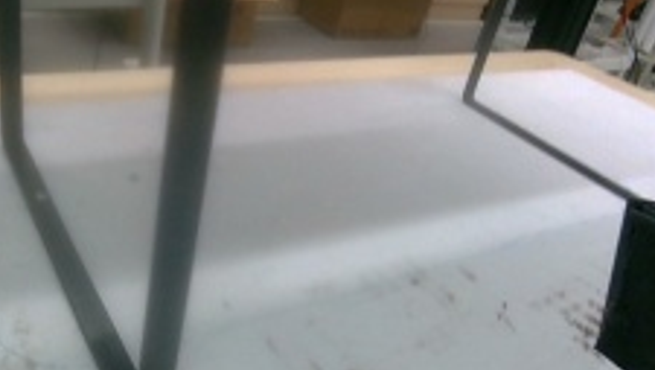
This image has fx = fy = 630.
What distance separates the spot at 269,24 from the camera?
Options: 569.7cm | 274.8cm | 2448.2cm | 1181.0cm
274.8cm
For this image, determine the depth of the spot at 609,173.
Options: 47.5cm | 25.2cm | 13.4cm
47.5cm
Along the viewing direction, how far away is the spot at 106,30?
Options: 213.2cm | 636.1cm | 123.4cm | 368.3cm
213.2cm
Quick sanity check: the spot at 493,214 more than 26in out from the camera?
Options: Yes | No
No
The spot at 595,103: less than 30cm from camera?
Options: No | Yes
No
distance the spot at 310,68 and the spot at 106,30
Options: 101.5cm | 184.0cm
184.0cm
